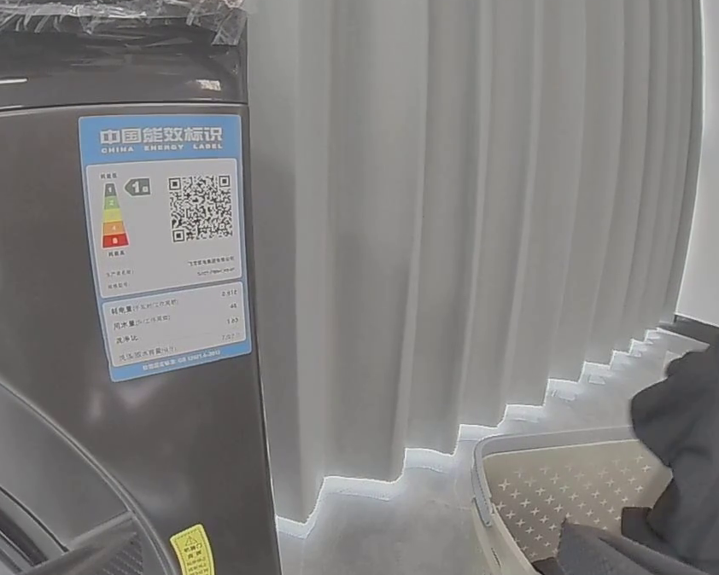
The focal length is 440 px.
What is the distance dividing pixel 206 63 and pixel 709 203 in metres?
2.325

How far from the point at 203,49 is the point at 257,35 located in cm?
51.4

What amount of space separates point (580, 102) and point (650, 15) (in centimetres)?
68.0

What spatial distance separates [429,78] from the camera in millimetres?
785

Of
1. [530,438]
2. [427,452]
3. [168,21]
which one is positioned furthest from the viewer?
[427,452]

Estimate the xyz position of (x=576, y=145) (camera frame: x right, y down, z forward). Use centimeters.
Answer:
(55.9, -37.0, 105.9)

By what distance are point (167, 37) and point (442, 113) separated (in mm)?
755

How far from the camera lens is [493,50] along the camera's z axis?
0.844 metres

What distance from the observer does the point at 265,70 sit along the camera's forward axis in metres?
0.599

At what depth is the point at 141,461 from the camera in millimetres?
186

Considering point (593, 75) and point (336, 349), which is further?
point (593, 75)

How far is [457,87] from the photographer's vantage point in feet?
2.702

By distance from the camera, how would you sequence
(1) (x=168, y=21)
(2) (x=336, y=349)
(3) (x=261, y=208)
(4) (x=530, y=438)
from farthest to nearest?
(2) (x=336, y=349) → (3) (x=261, y=208) → (4) (x=530, y=438) → (1) (x=168, y=21)

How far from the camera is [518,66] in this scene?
912 mm

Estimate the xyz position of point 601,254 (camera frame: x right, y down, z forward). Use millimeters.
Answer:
(743, -107, 1271)

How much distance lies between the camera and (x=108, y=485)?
18.1 cm

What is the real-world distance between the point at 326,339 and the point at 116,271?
677 millimetres

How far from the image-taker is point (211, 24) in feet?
0.510

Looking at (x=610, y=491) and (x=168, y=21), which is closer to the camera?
(x=168, y=21)

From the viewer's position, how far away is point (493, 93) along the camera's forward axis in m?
0.898

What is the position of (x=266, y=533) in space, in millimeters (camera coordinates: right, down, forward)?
(-54, 146, 237)

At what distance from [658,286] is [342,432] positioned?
1.610 meters

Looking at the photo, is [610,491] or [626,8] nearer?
[610,491]
